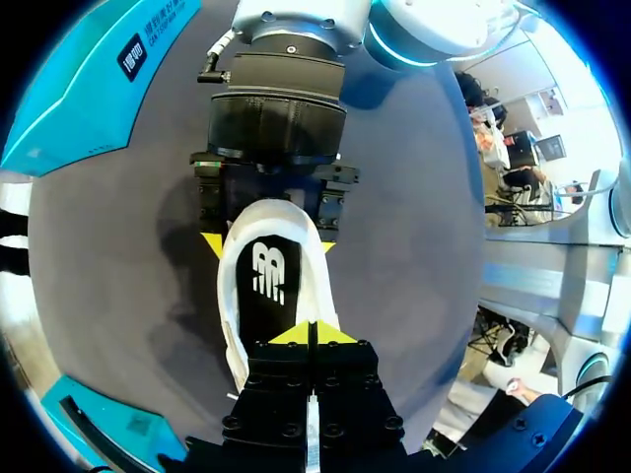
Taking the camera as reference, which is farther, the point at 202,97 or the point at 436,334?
the point at 436,334

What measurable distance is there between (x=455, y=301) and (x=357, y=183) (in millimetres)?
292

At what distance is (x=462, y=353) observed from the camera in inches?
13.83

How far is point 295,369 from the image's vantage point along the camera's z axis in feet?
0.237

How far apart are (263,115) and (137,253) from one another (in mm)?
223

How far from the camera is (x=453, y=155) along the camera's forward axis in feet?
1.005

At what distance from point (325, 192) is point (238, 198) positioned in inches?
4.05

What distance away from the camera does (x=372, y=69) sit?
25.4 cm

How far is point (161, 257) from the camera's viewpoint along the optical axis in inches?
7.49

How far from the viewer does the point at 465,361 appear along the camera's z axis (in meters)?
1.576

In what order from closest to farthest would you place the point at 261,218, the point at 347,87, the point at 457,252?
the point at 261,218 < the point at 347,87 < the point at 457,252

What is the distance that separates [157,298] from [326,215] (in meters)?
0.216

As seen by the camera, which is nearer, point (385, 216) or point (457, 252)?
point (385, 216)

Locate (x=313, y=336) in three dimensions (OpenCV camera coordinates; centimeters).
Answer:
(0.0, 4.8, 9.8)

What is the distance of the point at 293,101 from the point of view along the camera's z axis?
7.6 cm

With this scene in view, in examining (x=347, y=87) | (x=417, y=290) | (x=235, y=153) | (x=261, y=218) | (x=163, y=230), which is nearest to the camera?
(x=235, y=153)

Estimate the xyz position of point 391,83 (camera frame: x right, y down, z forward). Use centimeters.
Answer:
(13.5, -27.4, 26.5)

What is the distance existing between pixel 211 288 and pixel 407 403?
0.441 meters

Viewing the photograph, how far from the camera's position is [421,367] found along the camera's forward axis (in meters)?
0.307

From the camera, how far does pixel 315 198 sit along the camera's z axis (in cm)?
23.7

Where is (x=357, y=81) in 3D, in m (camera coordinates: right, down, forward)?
(0.067, -0.247, 0.247)

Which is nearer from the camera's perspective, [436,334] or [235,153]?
[235,153]

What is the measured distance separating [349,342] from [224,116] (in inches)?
4.57
